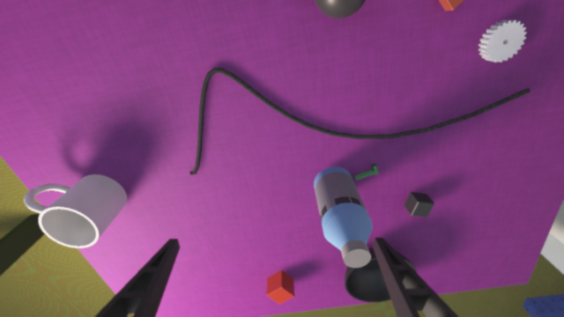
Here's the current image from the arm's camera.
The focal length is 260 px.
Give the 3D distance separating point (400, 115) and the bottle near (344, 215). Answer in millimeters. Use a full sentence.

The real-world distance between point (400, 115) and the bottle near (344, 215) is approximately 164mm.

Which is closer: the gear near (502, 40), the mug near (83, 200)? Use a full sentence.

Depth-wise, of the gear near (502, 40) and the mug near (83, 200), the nearer is the gear.

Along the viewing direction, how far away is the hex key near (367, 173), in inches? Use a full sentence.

The hex key near (367, 173) has a depth from the camera of 15.6in.

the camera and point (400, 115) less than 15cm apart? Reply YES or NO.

NO

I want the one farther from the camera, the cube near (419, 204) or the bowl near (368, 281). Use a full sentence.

In terms of distance to the camera, between the cube near (419, 204) and the bowl near (368, 281) the larger belongs to the bowl.

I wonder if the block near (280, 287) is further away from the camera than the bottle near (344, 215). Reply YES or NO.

YES

